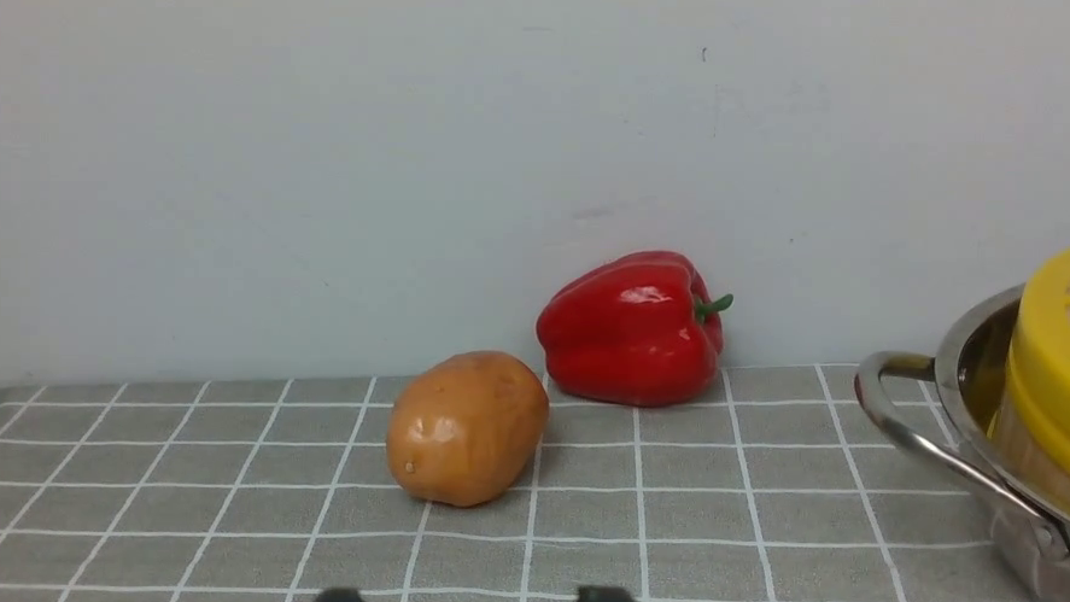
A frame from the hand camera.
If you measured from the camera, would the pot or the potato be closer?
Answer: pot
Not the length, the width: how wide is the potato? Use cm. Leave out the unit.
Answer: 6.8
